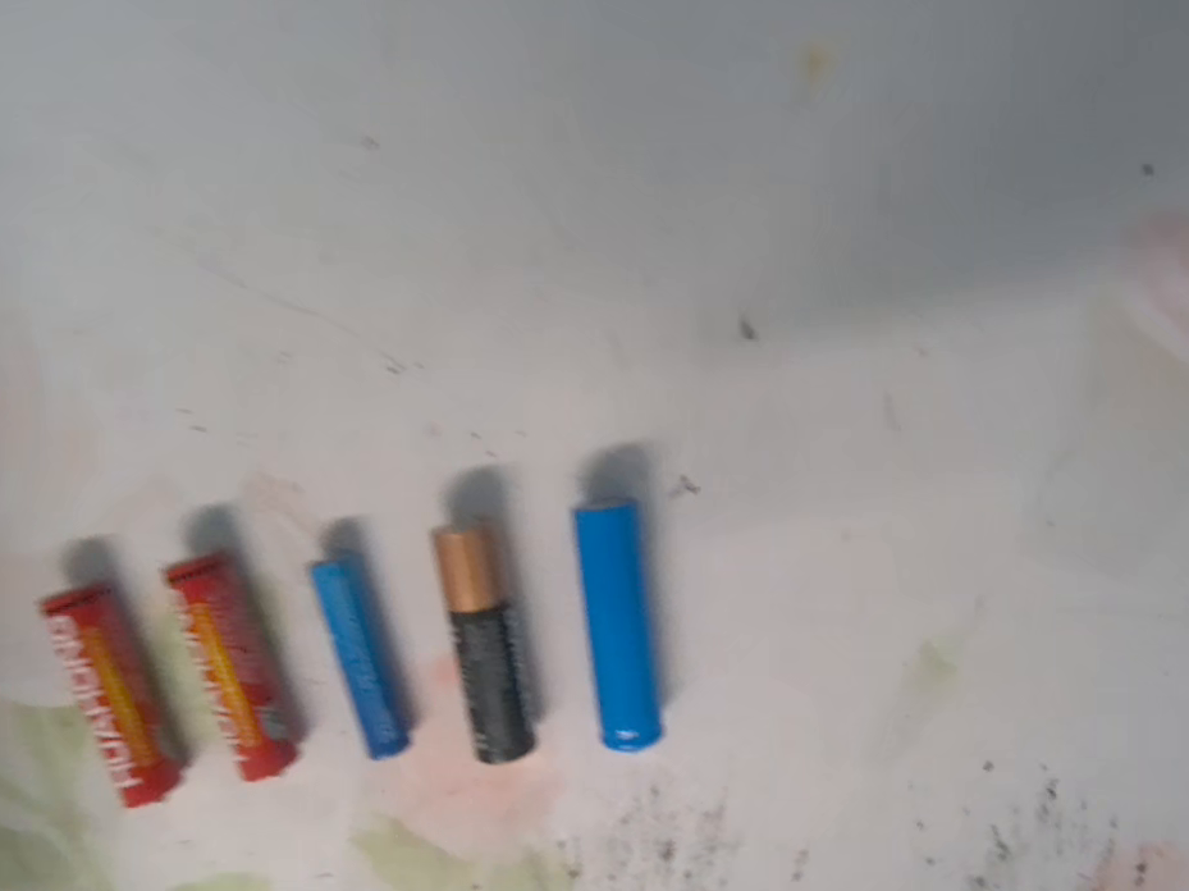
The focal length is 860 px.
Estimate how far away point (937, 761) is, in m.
0.189
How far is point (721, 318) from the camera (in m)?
0.173
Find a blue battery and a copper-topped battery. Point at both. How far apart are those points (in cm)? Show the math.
Blue battery: pixel (603, 524), depth: about 17.2 cm
Copper-topped battery: pixel (466, 545), depth: about 17.5 cm
Difference in the image plane: about 2.8 cm
Depth difference = 17.5 - 17.2 = 0.3 cm
Total distance = sqrt(difference in the image plane^2 + depth difference^2) = sqrt(2.8^2 + 0.3^2) = 2.8 cm
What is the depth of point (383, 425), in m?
0.184
